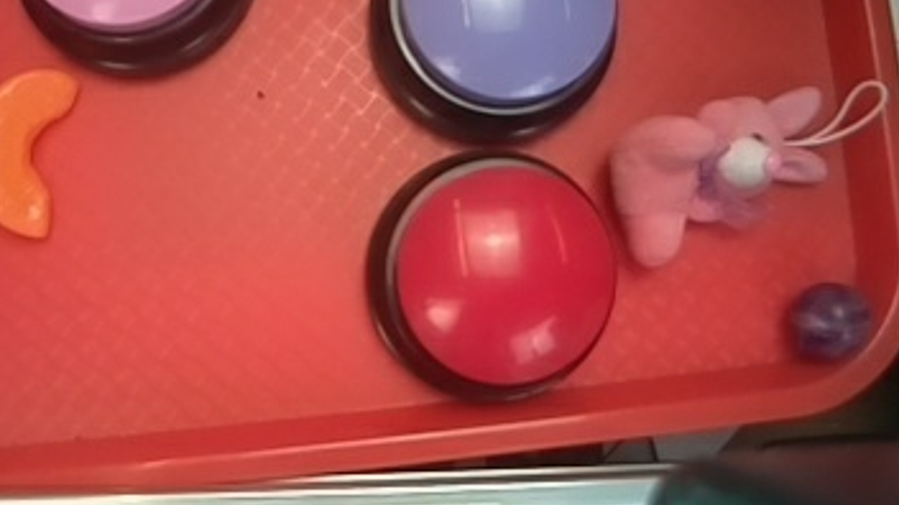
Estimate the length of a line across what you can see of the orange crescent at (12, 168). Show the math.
Real size ~ 5.6 cm
Edges: (1, 225), (33, 71)
Apparent size = sqrt((33 - 1)**2 + (225 - 71)**2) = 157 px
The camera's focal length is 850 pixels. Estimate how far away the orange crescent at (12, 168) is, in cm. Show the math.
Depth = focal length * real size / apparent size = 850 * 5.6 / 157 = 30.3 cm
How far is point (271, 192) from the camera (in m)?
0.302
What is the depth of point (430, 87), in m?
0.281
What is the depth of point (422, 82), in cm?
28.1
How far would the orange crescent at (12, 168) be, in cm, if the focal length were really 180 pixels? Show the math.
Depth = focal length * real size / apparent size = 180 * 5.6 / 157 = 6.4 cm
